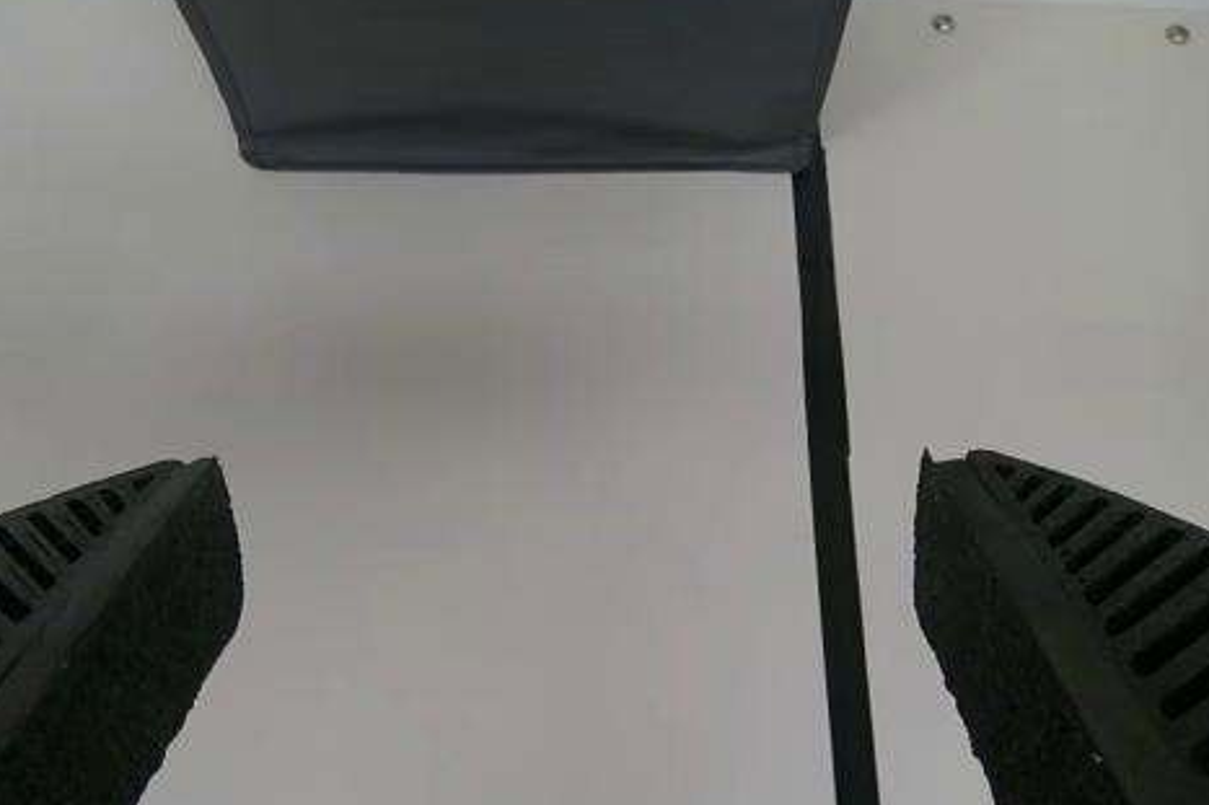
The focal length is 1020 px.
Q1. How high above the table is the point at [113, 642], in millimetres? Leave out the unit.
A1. 342

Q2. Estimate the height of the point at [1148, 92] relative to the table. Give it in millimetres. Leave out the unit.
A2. 0

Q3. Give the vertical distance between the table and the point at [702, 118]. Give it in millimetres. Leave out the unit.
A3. 38

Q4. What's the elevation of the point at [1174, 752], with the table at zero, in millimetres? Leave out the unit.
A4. 358

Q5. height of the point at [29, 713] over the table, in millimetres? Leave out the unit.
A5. 352

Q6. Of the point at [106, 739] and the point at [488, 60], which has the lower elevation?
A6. point at [488, 60]

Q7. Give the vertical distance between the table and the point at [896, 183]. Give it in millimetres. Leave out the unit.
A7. 0

